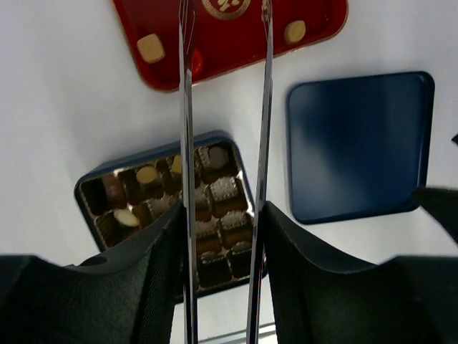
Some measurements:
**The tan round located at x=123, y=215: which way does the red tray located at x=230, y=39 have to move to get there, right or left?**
left

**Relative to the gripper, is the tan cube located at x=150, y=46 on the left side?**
yep

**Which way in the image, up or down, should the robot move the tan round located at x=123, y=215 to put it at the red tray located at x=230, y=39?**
up

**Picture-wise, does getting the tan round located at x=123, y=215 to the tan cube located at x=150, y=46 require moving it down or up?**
up

